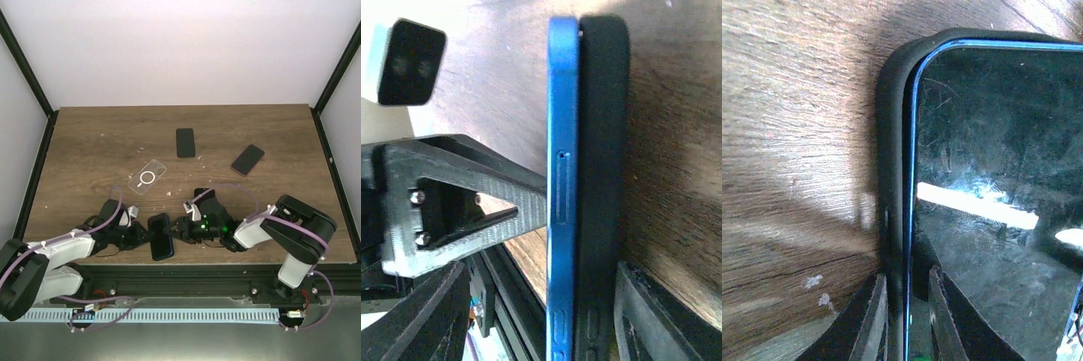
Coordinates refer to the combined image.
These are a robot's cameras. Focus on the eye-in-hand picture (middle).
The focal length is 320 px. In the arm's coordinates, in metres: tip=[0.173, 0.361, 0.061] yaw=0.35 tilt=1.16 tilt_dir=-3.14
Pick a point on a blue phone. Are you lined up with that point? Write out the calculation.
Blue phone: pixel (563, 174)
Spot straight below the gripper: (548, 279)
Offset right in the picture ≈ 0.009 m
Offset up in the picture ≈ 0.033 m
Picture right, in the arm's axes = (cos(yaw), sin(yaw)) = (cos(0.35), sin(0.35)) = (0.939, 0.343)
Picture up, in the arm's axes = (-sin(yaw), cos(yaw)) = (-0.343, 0.939)
Move = offset right × picture right + offset up × picture up = 0.009 × (0.939, 0.343) + 0.033 × (-0.343, 0.939) = (-0.003, 0.034) m
New position = tip + move = (0.173, 0.361) + (-0.003, 0.034) = (0.170, 0.395) m
Distance to move = √((-0.003)² + 0.034²) = 0.034 m
Lined up (within 0.02 m)? 0.034 ≥ 0.02, so no
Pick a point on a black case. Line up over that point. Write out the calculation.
Black case: pixel (603, 174)
Spot straight below the gripper: (548, 279)
Offset right in the picture ≈ 0.012 m
Offset up in the picture ≈ 0.033 m
Picture right, in the arm's axes = (cos(yaw), sin(yaw)) = (cos(0.35), sin(0.35)) = (0.939, 0.343)
Picture up, in the arm's axes = (-sin(yaw), cos(yaw)) = (-0.343, 0.939)
Move = offset right × picture right + offset up × picture up = 0.012 × (0.939, 0.343) + 0.033 × (-0.343, 0.939) = (0.000, 0.035) m
New position = tip + move = (0.173, 0.361) + (0.000, 0.035) = (0.173, 0.396) m
Distance to move = √(0.000² + 0.035²) = 0.035 m
Lined up to begin with (within 0.02 m)? 0.035 ≥ 0.02, so no
